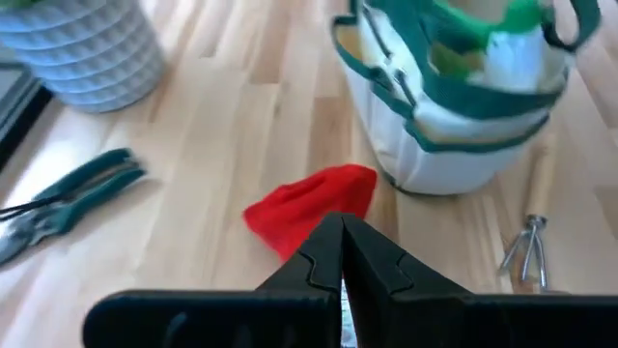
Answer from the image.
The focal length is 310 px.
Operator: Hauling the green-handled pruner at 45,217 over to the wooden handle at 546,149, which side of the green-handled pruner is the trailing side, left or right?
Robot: left
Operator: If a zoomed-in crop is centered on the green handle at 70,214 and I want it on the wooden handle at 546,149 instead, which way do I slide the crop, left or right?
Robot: right
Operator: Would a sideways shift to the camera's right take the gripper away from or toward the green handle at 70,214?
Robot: away from
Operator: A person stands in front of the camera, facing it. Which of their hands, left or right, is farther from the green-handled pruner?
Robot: left
